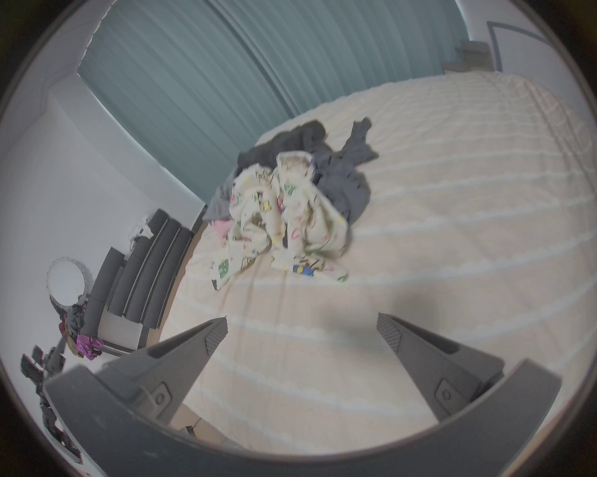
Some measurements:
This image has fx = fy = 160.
the point at <363, 175> z-depth (centimetres) = 27.4
range to the point at <319, 227> (centimetres) = 21.4
distance from camera to the point at <225, 257> (centimetres) = 35.7
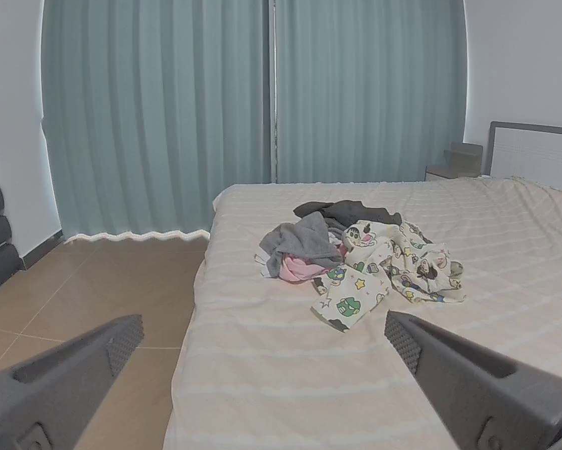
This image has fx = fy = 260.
the point at <154, 328> z-depth (centimetres) = 98.8
range to the point at <252, 202> (centimetres) = 118.3
distance from camera to the point at <298, 109> (centimetres) = 160.7
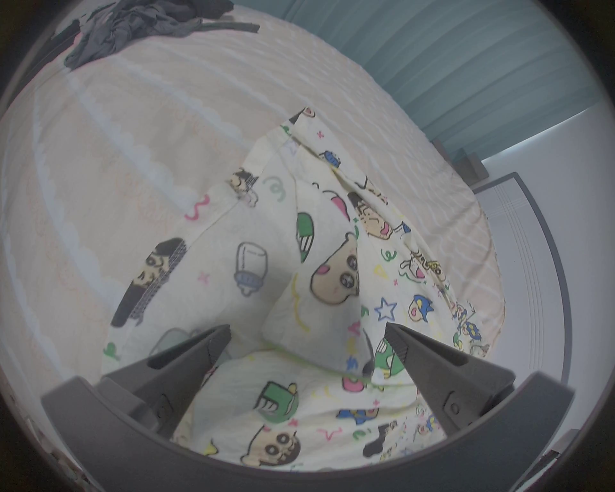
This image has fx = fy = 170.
the point at <263, 333> z-depth (centimetres) = 9.4
range to the point at <404, 275> (centimetres) = 17.8
distance from camera to the point at <235, 306> (centimetres) = 9.2
